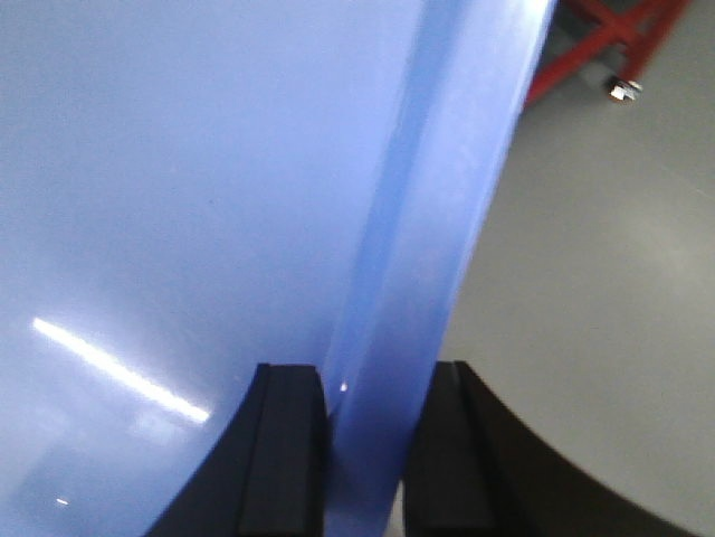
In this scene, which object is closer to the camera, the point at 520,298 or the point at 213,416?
the point at 213,416

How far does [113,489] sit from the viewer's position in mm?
183

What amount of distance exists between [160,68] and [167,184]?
33 millimetres

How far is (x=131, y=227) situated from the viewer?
17.0cm

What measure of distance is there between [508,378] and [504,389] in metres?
0.033

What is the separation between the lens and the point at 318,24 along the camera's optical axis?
0.155 metres

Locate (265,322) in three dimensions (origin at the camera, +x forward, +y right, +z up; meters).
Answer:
(0.168, -0.028, -0.022)

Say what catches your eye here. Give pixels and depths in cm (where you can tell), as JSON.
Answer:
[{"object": "blue tray", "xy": [169, 201], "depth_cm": 16.8}, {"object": "red frame leg", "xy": [592, 34]}]

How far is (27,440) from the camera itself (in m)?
0.182

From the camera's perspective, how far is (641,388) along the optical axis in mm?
931

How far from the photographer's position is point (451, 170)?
11.3 cm

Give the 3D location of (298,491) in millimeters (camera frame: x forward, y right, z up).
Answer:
(77, -8, -33)

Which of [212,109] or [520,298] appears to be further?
[520,298]

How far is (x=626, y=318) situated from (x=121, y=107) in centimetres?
105.2

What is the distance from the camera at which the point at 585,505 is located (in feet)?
0.220

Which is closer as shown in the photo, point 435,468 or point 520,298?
point 435,468

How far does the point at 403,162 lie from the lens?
0.134m

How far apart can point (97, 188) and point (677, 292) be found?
1.205 metres
